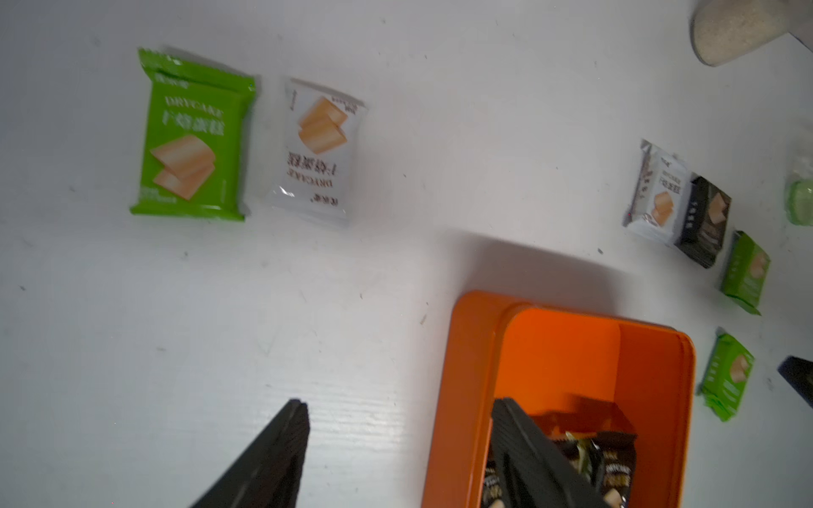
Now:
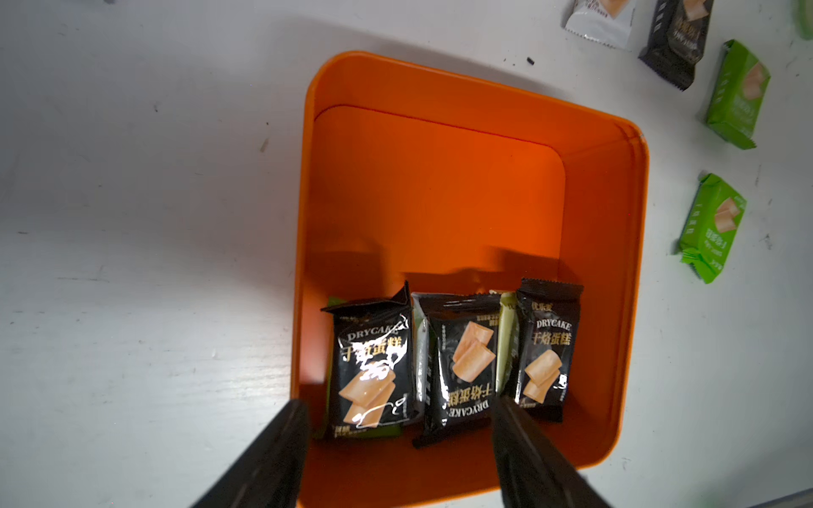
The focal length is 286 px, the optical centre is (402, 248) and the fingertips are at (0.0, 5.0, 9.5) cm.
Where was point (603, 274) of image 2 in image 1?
[655, 432]
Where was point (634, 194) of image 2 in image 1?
[682, 380]
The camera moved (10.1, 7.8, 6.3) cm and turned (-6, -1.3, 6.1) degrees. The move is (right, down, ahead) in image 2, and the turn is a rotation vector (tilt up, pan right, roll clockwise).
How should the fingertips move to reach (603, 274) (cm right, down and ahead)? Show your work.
Same point in image 1: (655, 432)
Lens distortion: small, but non-square pixels can throw off triangulation
Estimated depth ≈ 18.0 cm
Right of the camera = (x - centre x) × depth / focal length = (603 - 402) × 18.0 / 286 = 12.7 cm
Down from the camera = (y - centre y) × depth / focal length = (274 - 248) × 18.0 / 286 = 1.6 cm
Offset = (right, down, depth) - fingertips = (12.7, 1.6, 18.0) - (0.0, 5.0, 9.5) = (12.7, -3.4, 8.5) cm
Is that point where the fingertips would close? no
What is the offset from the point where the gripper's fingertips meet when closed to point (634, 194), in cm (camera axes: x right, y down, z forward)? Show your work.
Same point in image 1: (682, 380)
Lens distortion: small, but non-square pixels can throw off triangulation
Estimated depth ≈ 16.3 cm
Right of the camera ≈ 13.3 cm
Down from the camera ≈ -2.9 cm
Offset = (right, down, depth) - fingertips = (13.3, -2.9, 16.3) - (0.0, 5.0, 9.5) = (13.3, -7.9, 6.8) cm
Is that point where the fingertips would close? no
